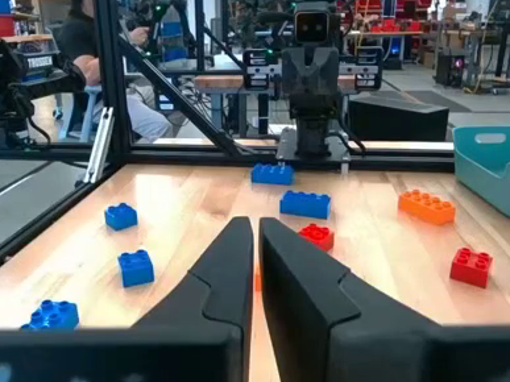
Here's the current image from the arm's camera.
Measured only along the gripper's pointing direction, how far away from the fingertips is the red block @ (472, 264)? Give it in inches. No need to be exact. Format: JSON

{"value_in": 10}

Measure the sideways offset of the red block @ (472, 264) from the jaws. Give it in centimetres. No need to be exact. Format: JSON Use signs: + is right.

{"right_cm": 24}

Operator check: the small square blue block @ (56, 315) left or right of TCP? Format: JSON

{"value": "left"}

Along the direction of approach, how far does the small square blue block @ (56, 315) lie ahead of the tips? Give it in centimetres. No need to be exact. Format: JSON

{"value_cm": 20}

